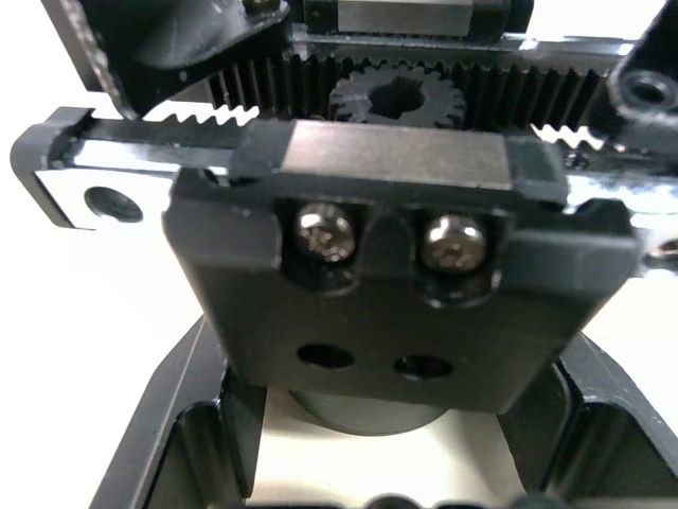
[request] What depth does the camera see the spot at (99, 413) at?
Options: 4.1 cm | 18.4 cm | 8.7 cm | 39.0 cm
[reply] 8.7 cm
[request] What's the spatial distance between the spot at (141, 352) and the spot at (194, 381)?
Options: 1.9 cm | 4.1 cm
[reply] 4.1 cm
[request] Need to know how much deeper the spot at (141, 352) is than the spot at (137, 427).
Options: 3.8 cm | 2.5 cm | 1.6 cm | 1.0 cm
[reply] 3.8 cm
[request] Any idea how far the spot at (273, 21) is from the spot at (217, 426)?
Options: 2.7 cm | 5.6 cm
[reply] 5.6 cm
